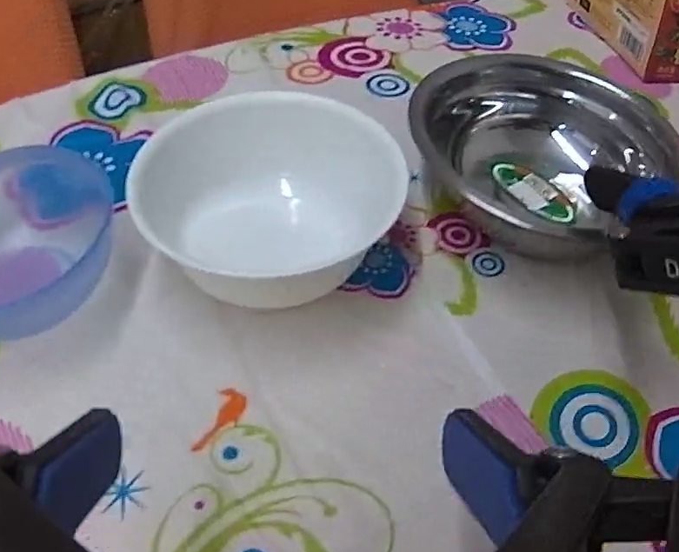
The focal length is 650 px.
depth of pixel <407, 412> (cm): 24.9
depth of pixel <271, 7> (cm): 81.9
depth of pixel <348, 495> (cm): 22.5
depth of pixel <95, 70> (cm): 94.7
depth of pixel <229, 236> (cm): 30.4
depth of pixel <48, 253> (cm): 29.5
